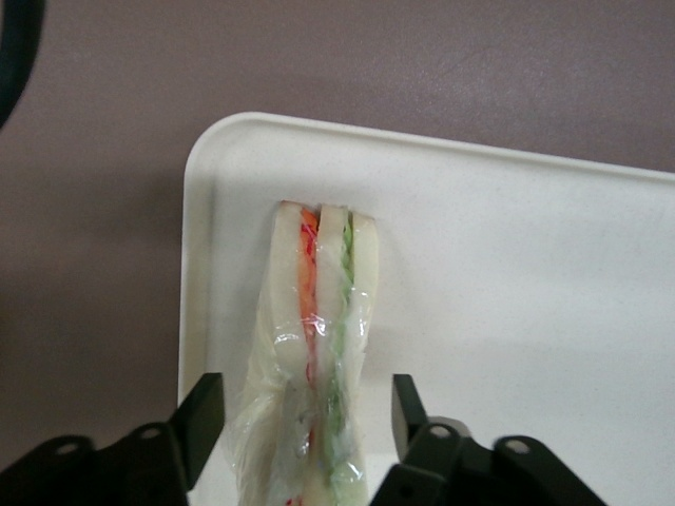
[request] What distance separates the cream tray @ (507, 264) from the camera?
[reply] 8.3 inches
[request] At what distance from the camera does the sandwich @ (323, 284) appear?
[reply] 7.0 inches
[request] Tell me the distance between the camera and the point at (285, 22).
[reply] 7.3 inches
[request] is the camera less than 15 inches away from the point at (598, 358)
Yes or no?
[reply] yes
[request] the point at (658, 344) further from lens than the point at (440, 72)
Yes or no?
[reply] yes
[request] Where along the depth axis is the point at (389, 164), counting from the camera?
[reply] 7.8 inches
